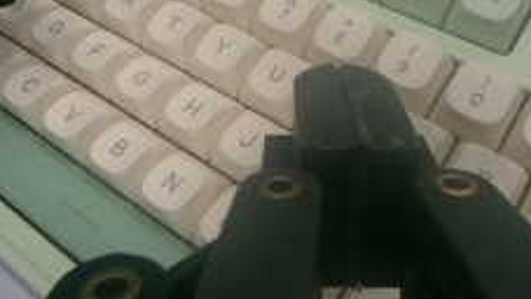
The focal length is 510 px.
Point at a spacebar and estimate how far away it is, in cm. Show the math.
Pixel: (54, 192)
Opposite edges: (35, 222), (76, 166)
Span in the image = √((76 − 35)² + (222 − 166)²) = 69 px
True span ≈ 1.7 cm
Depth = focal length × true span ÷ span in the image = 510 × 1.7 ÷ 69 = 12.6 cm
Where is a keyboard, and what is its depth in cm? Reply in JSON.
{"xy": [76, 108], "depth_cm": 13.8}
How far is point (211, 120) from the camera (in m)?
0.131
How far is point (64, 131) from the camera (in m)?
0.134
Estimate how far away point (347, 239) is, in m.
0.079
